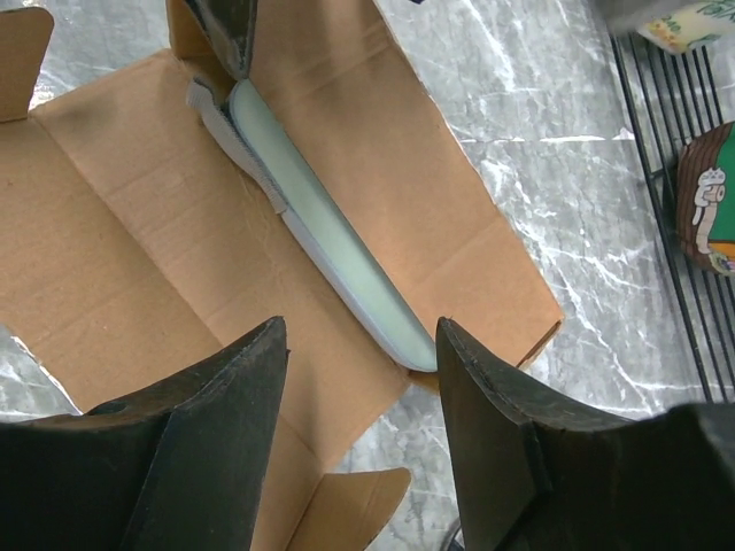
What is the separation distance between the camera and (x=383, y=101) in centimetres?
19.6

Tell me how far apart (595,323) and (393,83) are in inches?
9.59

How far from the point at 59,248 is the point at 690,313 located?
448 millimetres

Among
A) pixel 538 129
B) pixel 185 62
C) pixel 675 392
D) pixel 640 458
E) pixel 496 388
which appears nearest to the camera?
pixel 640 458

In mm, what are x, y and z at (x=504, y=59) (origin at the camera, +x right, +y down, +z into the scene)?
(89, -148, 310)

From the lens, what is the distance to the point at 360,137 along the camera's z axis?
0.19 m

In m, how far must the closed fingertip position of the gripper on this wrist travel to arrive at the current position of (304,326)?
0.11

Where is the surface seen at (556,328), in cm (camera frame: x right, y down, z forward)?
(9.4, 2.9, 23.6)

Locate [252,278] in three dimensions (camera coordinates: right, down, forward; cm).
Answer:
(-6.7, 0.3, 24.5)

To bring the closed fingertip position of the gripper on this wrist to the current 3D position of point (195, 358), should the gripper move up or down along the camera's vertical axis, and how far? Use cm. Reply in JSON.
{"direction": "down", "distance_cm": 2.6}

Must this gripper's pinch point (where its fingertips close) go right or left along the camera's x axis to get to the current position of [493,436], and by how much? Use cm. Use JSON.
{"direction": "right", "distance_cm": 2.5}

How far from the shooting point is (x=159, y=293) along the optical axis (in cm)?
22.8

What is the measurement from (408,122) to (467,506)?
0.16 meters

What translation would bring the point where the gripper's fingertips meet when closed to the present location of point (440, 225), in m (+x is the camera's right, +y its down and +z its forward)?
(0.035, -0.040, 0.057)

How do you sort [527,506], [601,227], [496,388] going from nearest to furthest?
[527,506] < [496,388] < [601,227]

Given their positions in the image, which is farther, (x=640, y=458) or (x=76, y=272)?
(x=76, y=272)

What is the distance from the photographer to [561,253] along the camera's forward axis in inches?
12.86

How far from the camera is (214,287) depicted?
0.24 metres

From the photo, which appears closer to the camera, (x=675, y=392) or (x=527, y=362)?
(x=527, y=362)

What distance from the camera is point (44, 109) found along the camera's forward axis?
211 mm

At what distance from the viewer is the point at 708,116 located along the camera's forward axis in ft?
1.25

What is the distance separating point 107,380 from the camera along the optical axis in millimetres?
219

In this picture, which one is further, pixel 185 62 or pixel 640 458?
pixel 185 62

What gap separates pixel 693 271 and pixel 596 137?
141 millimetres

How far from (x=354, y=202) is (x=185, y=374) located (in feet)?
0.36

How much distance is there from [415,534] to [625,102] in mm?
351

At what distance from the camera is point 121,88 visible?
0.22 meters
